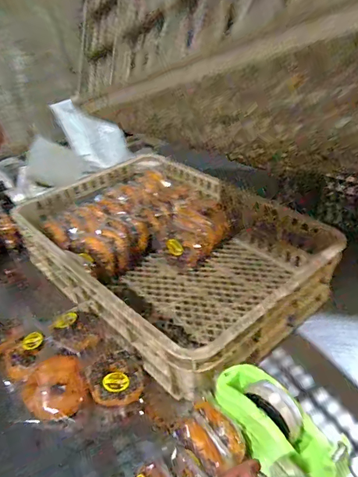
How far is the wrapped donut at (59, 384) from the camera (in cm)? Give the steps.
Endpoints: (20, 391), (89, 391)
Real size ~ 11.4 cm
Size in pixels = 89 - 20 = 69 px
Focal length ~ 380 px
Distance from the camera = focal length * real size / size in pixels = 380 * 11.4 / 69 = 62.8 cm
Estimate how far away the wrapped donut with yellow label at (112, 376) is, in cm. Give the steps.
Endpoints: (86, 378), (144, 378)
Real size ~ 9.7 cm
Size in pixels = 144 - 86 = 58 px
Distance from the camera = focal length * real size / size in pixels = 380 * 9.7 / 58 = 63.6 cm
